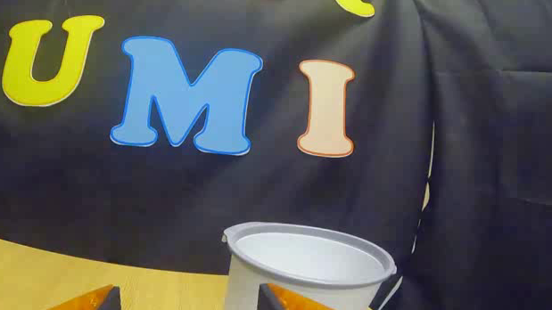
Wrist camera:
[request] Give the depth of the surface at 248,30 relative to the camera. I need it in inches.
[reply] around 30.5 in
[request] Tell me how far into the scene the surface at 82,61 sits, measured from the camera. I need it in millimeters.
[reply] around 628 mm
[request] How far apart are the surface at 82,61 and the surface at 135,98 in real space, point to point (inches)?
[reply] around 8.1 in
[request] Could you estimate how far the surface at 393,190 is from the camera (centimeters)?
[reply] around 88.3 cm
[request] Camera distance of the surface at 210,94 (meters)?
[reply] around 0.733 m
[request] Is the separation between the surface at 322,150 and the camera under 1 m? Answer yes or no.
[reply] yes
